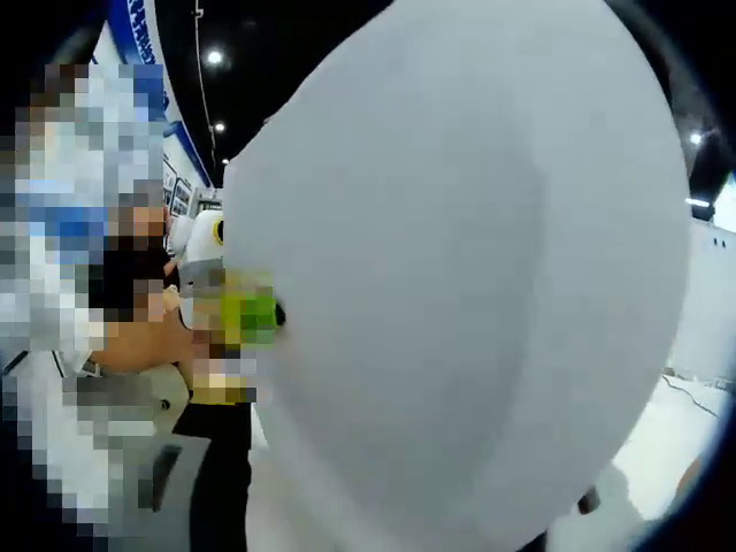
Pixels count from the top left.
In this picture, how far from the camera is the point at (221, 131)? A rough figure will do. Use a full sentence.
The point at (221, 131) is at a depth of 9 ft.
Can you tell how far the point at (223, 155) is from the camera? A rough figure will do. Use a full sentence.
From where the picture was taken, the point at (223, 155) is about 12 ft away.
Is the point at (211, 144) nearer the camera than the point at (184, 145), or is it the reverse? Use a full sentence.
Out of the point at (211, 144) and the point at (184, 145), closest to the camera is the point at (184, 145).
